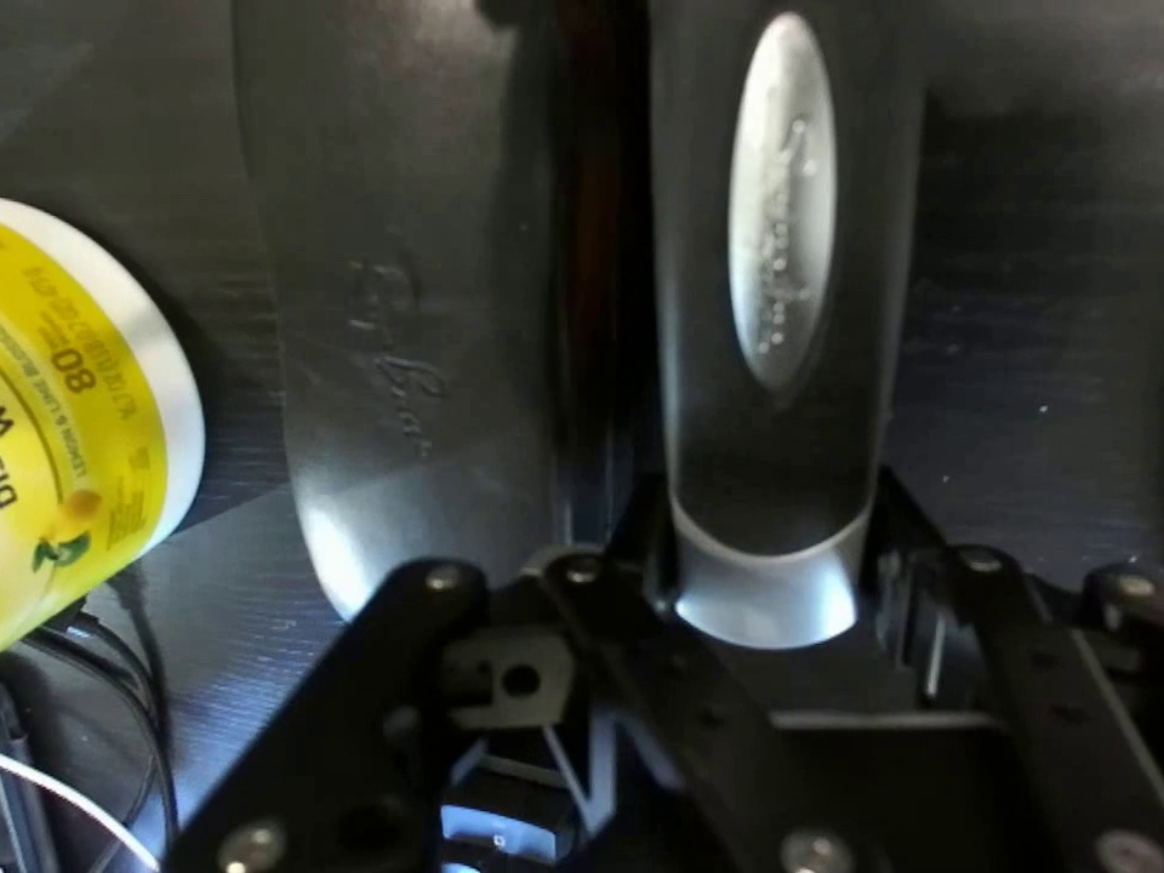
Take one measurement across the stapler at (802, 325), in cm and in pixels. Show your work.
True size ≈ 3.5 cm
Edge pixels: (658, 325), (899, 325)
Apparent size = 899 - 658 = 241 px
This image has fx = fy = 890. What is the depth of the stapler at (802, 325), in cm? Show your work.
Distance from the camera = focal length × true size / apparent size = 890 × 3.5 / 241 = 12.9 cm
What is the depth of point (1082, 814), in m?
0.074
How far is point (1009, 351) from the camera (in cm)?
18.4
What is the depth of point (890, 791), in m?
0.087
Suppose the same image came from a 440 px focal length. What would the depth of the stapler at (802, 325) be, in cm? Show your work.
Distance from the camera = focal length × true size / apparent size = 440 × 3.5 / 241 = 6.4 cm
